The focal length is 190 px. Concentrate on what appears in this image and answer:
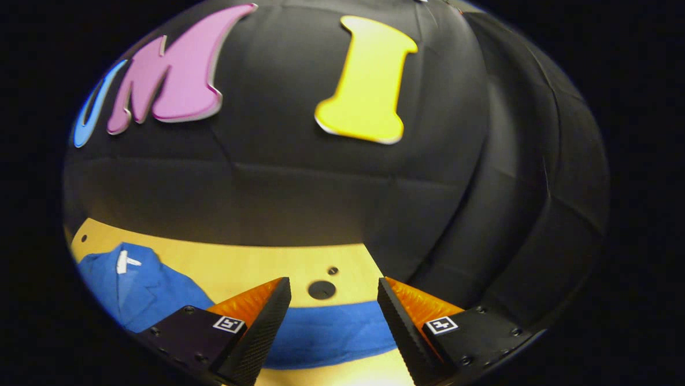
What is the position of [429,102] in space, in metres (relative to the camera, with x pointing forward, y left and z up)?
(0.397, -0.230, 0.272)

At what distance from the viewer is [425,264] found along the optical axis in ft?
2.095

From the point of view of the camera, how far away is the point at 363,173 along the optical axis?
1.441 feet

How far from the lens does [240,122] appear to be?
30.0cm

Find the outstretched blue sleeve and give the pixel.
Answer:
[326, 333]

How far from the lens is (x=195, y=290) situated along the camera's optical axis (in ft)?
0.698

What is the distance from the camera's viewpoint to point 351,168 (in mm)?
423

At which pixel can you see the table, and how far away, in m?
[241,269], 0.316 m

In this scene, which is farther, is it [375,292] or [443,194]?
[443,194]

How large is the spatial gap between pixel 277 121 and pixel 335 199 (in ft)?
0.815

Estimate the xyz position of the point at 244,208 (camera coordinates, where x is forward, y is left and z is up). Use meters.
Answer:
(0.400, 0.235, -0.040)

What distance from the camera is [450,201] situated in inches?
22.80

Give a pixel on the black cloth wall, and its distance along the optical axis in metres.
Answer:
(310, 194), 0.429 metres

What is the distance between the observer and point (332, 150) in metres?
0.388

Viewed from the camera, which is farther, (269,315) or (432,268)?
(432,268)

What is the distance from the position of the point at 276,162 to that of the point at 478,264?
72.1 cm

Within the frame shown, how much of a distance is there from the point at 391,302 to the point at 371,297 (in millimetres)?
242

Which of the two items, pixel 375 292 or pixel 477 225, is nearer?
pixel 375 292

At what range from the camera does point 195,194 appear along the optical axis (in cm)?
34.4

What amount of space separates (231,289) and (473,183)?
0.752m
